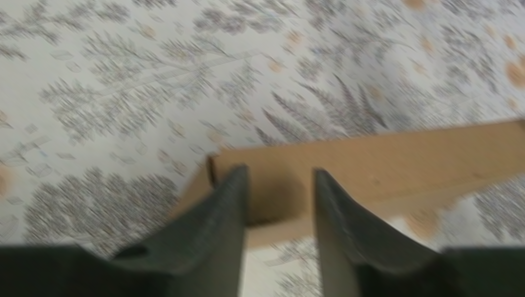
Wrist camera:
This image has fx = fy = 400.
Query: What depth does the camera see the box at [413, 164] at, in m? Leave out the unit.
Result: 0.187
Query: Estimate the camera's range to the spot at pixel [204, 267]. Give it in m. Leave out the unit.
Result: 0.067
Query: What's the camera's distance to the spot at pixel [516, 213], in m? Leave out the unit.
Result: 0.411
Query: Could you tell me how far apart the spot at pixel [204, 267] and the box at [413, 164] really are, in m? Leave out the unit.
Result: 0.146
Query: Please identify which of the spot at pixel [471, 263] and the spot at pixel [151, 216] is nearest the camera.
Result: spot at pixel [471, 263]
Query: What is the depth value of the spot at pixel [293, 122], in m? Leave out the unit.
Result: 0.335
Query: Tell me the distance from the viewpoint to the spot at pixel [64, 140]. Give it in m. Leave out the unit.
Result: 0.261
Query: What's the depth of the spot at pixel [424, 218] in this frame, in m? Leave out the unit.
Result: 0.357
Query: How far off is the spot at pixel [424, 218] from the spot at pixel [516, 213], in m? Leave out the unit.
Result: 0.136
